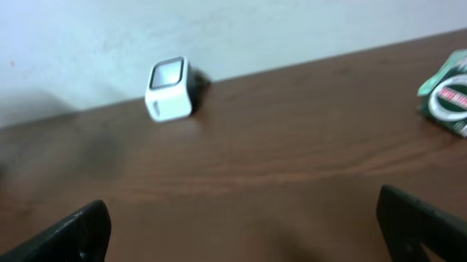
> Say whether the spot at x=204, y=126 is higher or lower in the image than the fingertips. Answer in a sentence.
The spot at x=204, y=126 is higher in the image.
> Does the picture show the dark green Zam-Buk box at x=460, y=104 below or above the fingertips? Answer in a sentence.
The dark green Zam-Buk box at x=460, y=104 appears above the fingertips in the picture.
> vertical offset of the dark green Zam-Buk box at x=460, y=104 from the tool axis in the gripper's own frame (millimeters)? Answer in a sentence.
The gripper's vertical error to the dark green Zam-Buk box at x=460, y=104, expressed in its own frame, is 34 mm down.
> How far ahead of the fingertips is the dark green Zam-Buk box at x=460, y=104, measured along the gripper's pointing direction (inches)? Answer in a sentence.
Moving straight along its axis, the tool tip reaches the level of the dark green Zam-Buk box at x=460, y=104 after 8 in.
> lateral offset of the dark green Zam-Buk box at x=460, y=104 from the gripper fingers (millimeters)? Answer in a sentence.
The off-center distance of the dark green Zam-Buk box at x=460, y=104 from the gripper centerline is 252 mm to the right.
